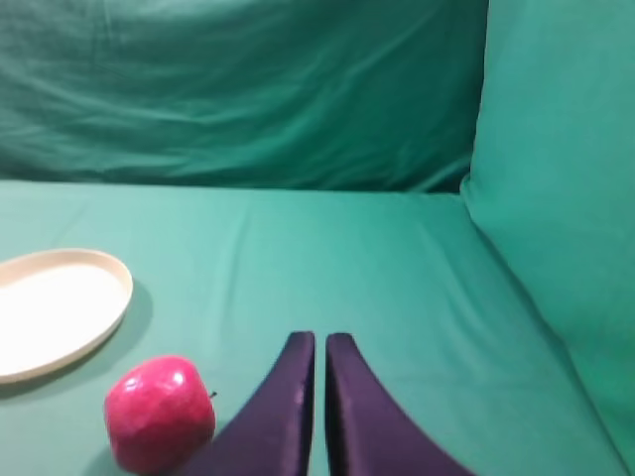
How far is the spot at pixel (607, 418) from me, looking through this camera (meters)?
0.392 m

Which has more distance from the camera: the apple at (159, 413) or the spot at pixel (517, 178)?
The spot at pixel (517, 178)

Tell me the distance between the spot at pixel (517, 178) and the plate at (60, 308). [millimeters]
495 mm

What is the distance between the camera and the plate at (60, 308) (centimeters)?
50.3 cm

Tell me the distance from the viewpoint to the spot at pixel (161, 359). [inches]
14.1 in

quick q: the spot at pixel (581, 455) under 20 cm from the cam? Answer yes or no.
No

